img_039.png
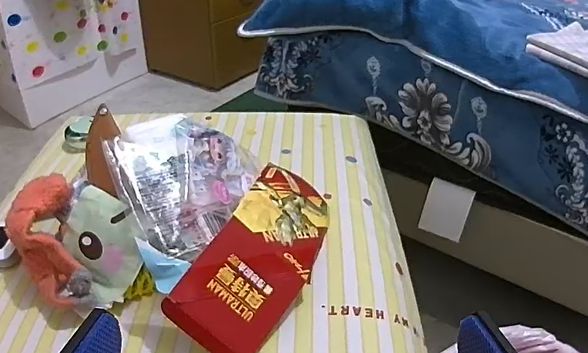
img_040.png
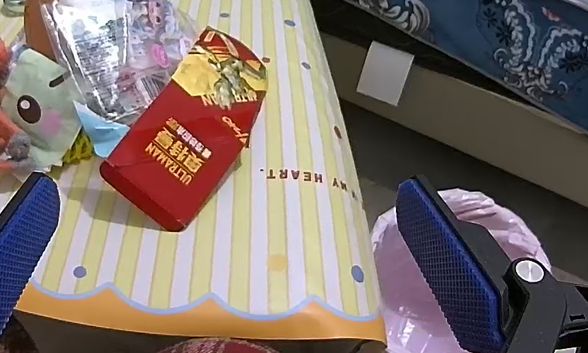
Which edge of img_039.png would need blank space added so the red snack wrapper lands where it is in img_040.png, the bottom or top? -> Bottom.
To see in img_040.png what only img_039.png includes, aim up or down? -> Up.
